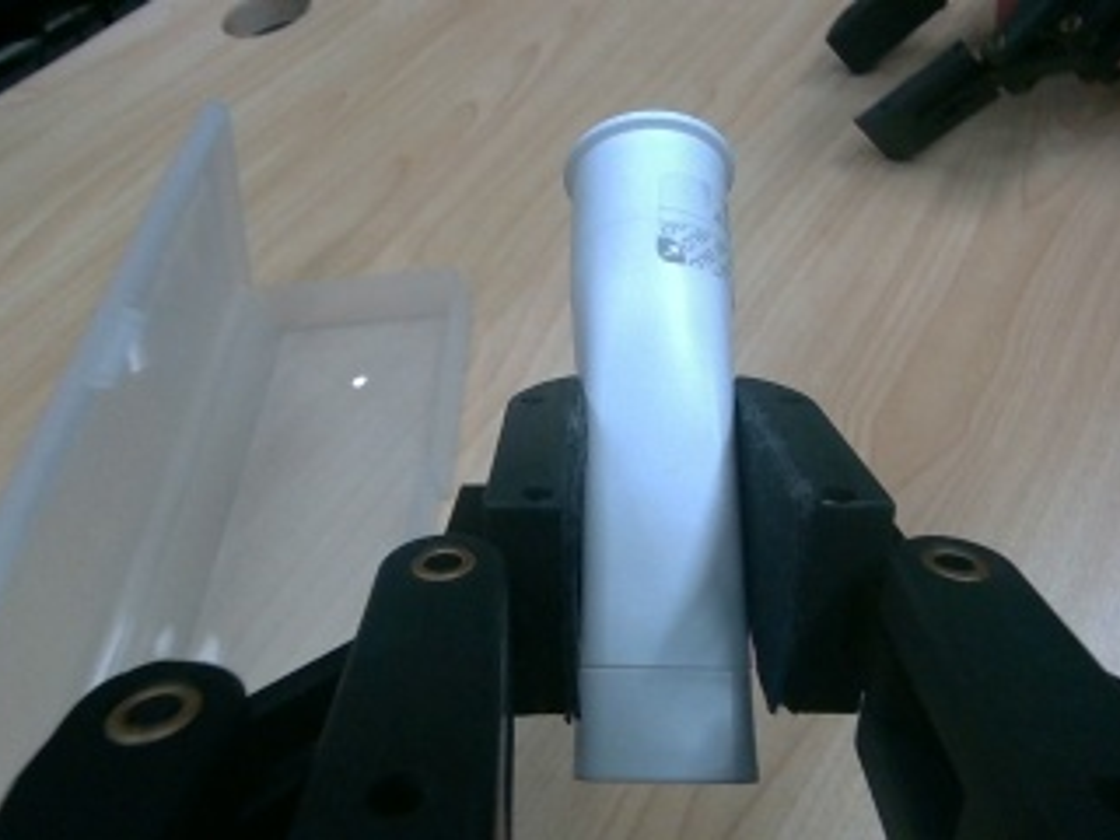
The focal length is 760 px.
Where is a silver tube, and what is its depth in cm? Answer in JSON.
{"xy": [656, 435], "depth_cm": 9.5}
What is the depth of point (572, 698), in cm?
8.4
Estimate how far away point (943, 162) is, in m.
0.270
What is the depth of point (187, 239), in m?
0.185
